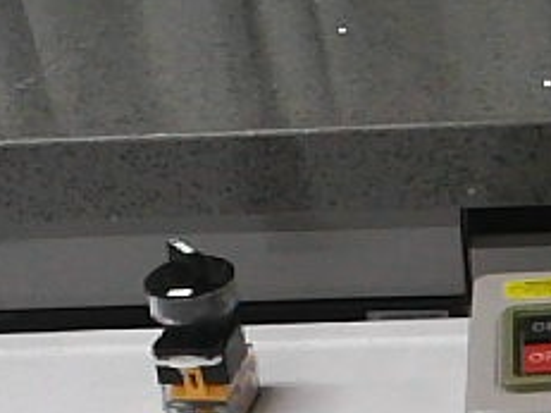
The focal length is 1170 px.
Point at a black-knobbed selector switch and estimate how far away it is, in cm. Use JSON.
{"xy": [201, 347], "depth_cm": 44.7}
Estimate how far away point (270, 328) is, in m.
0.541
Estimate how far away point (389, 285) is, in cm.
54.5
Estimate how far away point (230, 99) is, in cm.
54.2
